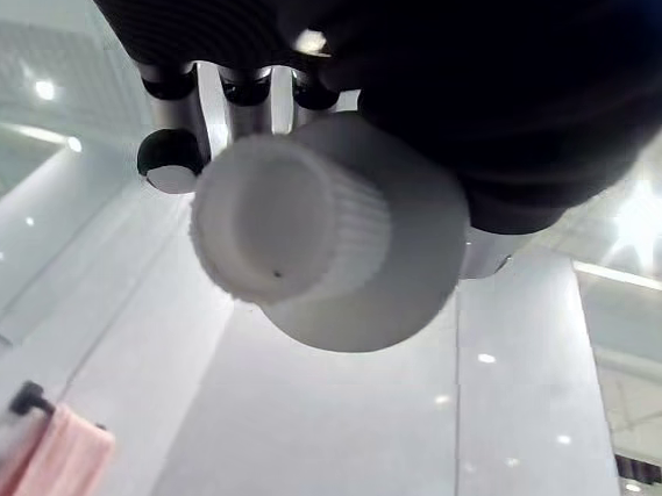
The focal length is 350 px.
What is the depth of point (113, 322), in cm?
88.4
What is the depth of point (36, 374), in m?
0.719
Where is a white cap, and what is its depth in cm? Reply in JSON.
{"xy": [290, 230], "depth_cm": 6.4}
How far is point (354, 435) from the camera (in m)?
0.968
